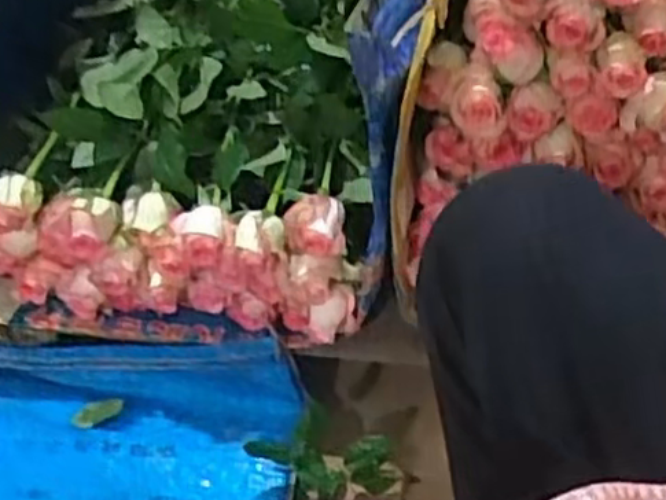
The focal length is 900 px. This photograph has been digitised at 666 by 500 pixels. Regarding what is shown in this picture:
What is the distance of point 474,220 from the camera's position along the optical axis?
1.331 feet

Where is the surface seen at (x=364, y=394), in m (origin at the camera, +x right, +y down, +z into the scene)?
(0.029, 0.129, 0.810)

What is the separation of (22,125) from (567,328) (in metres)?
0.639

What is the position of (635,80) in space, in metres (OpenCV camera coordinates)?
(0.209, -0.118, 0.604)

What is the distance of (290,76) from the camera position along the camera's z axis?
0.802 metres

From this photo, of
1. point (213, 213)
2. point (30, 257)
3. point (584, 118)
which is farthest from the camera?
point (30, 257)

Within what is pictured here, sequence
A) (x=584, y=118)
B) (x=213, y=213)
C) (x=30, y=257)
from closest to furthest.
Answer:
1. (x=584, y=118)
2. (x=213, y=213)
3. (x=30, y=257)

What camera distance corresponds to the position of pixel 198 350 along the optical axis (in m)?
0.762

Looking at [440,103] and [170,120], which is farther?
[170,120]

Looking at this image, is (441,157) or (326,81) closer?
(441,157)

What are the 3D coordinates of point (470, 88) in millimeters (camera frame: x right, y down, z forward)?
(97, -113, 626)

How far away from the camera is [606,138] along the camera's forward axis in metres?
0.629

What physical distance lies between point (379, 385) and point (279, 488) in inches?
5.45

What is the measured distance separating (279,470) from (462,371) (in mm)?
352

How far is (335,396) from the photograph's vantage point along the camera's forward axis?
2.706 feet

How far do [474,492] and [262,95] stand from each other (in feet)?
1.510

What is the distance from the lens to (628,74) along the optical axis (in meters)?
0.600

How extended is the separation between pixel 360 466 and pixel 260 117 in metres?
0.306

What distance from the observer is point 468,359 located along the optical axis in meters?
0.400

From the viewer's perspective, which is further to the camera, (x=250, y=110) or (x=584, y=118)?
(x=250, y=110)

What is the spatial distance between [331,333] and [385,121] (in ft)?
0.608

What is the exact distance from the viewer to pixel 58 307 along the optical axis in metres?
0.796

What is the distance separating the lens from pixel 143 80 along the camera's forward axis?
79.7 centimetres
